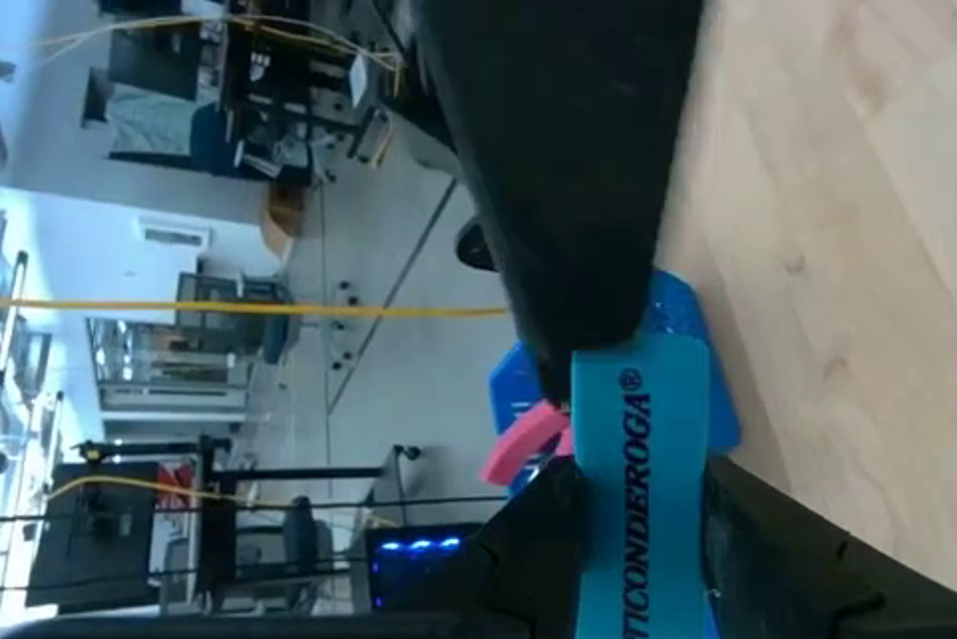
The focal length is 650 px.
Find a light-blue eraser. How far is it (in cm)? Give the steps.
Position in the image: (641, 496)
Opposite edges: (587, 500), (701, 502)
Apparent span = √((701 − 587)² + (502 − 500)²) = 114 px
Real span ≈ 1.7 cm
Depth = focal length × real span / apparent span = 650 × 1.7 / 114 = 9.7 cm
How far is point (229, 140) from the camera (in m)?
4.340
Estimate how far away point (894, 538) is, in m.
0.238
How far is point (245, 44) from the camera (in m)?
4.070
